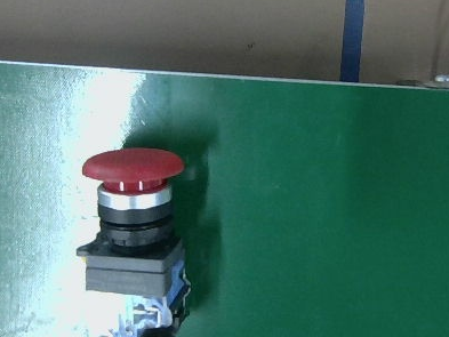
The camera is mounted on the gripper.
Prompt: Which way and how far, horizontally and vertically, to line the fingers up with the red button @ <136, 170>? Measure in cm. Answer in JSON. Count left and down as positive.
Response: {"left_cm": 7.1, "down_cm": -4.3}

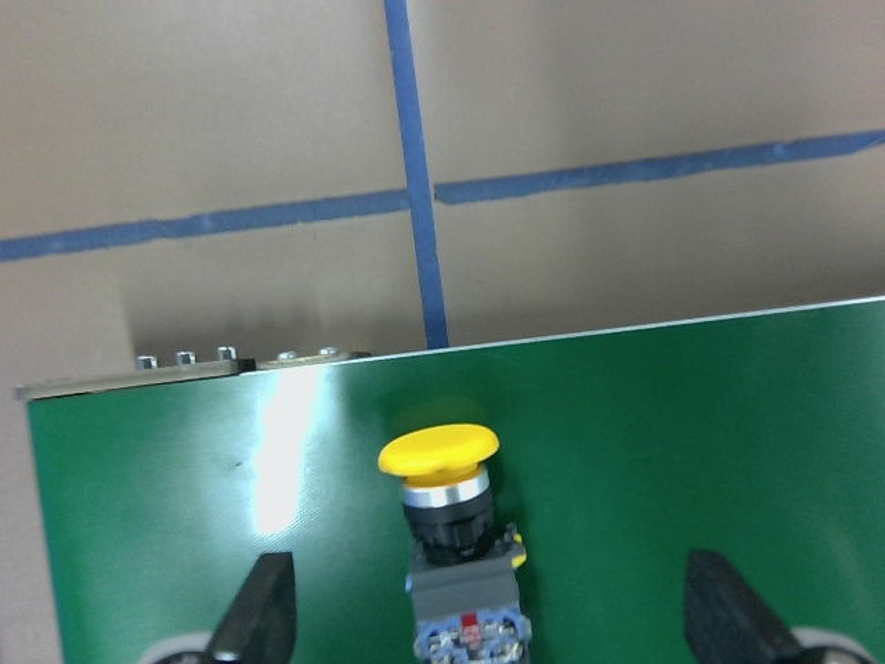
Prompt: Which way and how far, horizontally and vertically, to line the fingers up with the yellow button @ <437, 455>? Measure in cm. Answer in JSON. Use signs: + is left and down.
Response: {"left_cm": 1.6, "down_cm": -1.2}

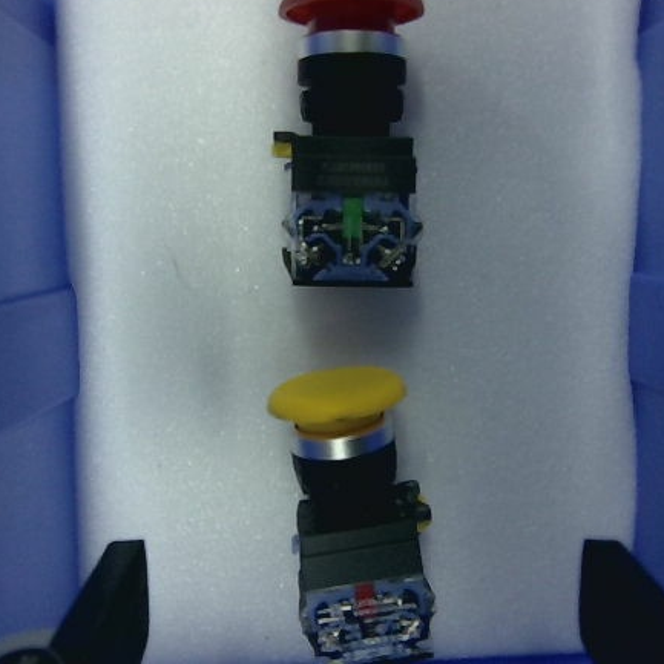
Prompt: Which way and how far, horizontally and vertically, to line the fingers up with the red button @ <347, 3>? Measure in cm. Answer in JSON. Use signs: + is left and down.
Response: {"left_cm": 0.5, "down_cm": -12.8}

